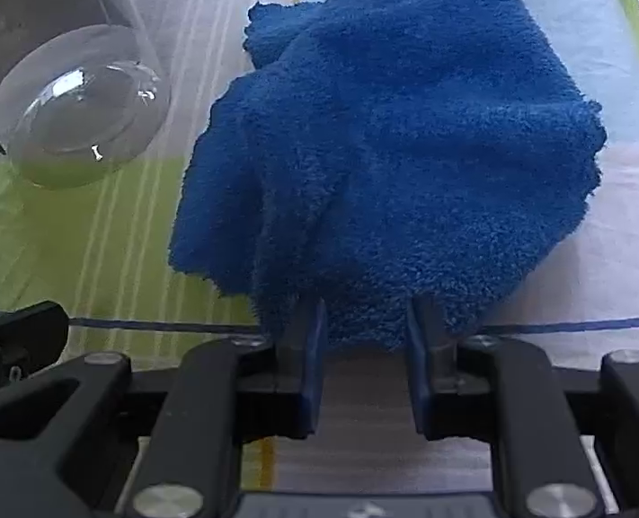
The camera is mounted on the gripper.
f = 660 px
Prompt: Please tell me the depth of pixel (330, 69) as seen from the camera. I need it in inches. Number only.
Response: 8.2

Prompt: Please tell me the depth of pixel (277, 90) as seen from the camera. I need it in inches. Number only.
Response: 8.0

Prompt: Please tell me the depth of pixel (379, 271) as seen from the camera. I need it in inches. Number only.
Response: 7.7

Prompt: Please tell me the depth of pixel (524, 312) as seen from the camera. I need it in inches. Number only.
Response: 8.4

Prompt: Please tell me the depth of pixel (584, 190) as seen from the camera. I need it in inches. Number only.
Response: 8.4

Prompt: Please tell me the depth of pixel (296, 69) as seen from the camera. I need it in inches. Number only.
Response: 8.1

